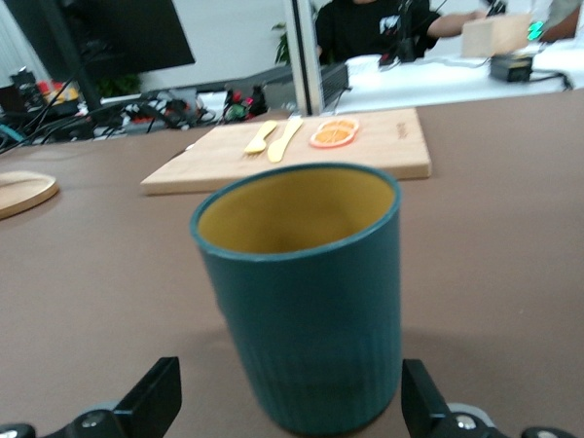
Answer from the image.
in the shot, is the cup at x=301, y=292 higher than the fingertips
Yes.

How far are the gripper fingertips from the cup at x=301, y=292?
0.064 m.

